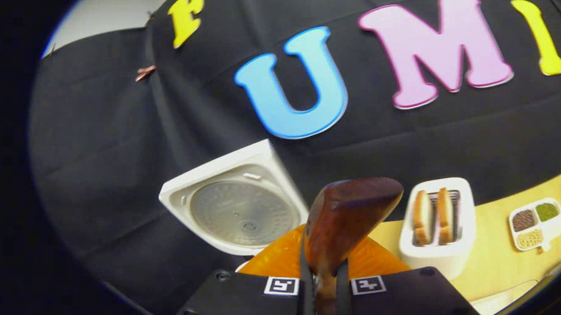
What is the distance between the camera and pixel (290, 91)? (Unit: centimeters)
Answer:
Roughly 52.7 cm.
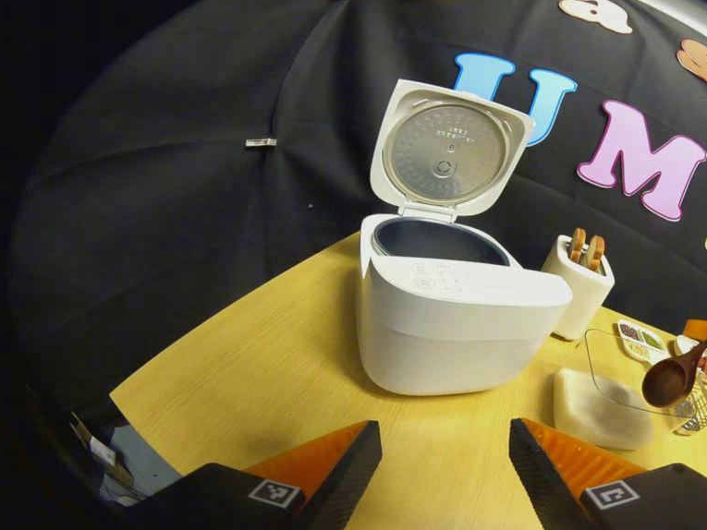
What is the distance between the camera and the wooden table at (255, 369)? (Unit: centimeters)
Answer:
Roughly 35.2 cm.
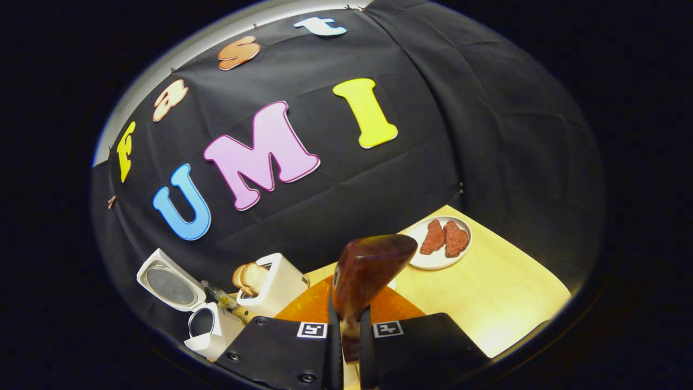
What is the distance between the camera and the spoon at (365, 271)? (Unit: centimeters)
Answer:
Roughly 6.2 cm.
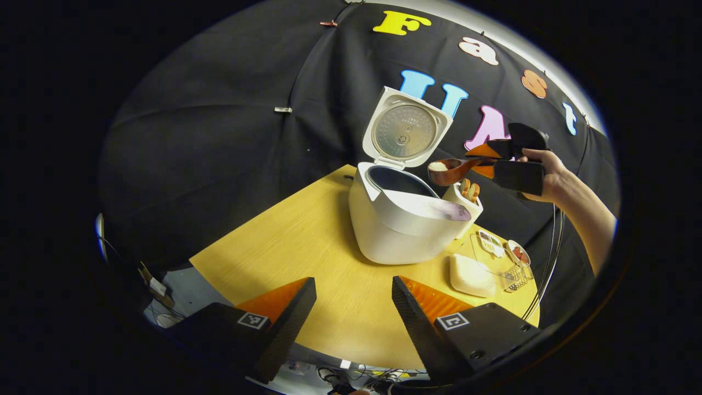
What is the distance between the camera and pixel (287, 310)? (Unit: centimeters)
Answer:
Roughly 8.8 cm.
